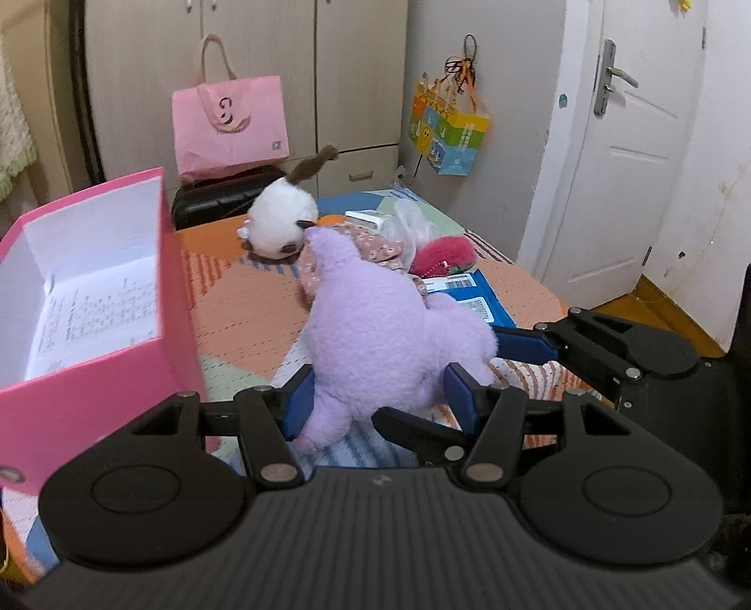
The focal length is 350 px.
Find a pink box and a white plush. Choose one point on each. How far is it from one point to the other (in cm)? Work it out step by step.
Pink box: at (97, 339), depth ~ 25.2 cm
White plush: at (275, 215), depth ~ 33.4 cm
Difference across the image ~ 20.5 cm
Depth difference = 33.4 - 25.2 = 8.2 cm
Straight-line distance = sqrt(difference across the image**2 + depth difference**2) = sqrt(20.5**2 + 8.2**2) = 22.1 cm
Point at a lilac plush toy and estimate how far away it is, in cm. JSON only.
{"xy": [379, 348], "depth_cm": 14.8}
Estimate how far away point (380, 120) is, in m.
1.172
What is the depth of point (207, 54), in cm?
72.6
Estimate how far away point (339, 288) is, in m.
0.156
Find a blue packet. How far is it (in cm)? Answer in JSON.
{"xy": [470, 289], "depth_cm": 31.2}
